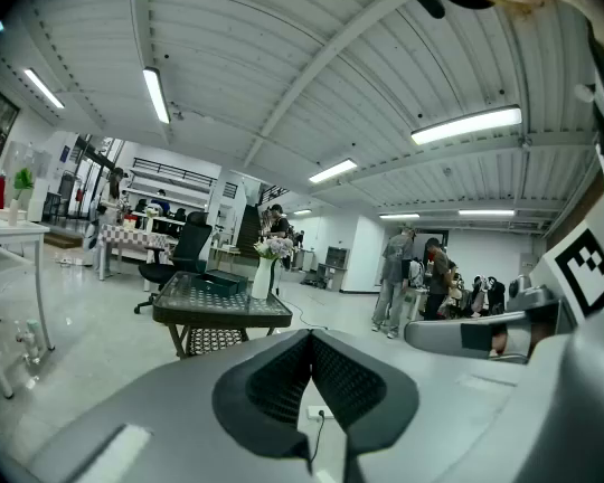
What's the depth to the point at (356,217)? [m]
Roughly 4.824 metres from the viewpoint.
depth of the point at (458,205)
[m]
That's 3.088 metres.
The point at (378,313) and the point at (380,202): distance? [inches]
Roughly 134.1 inches in a straight line.
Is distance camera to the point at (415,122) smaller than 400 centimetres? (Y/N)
Y.
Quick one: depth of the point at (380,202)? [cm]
Its depth is about 472.2 centimetres.
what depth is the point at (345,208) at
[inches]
The depth is 206.7 inches.
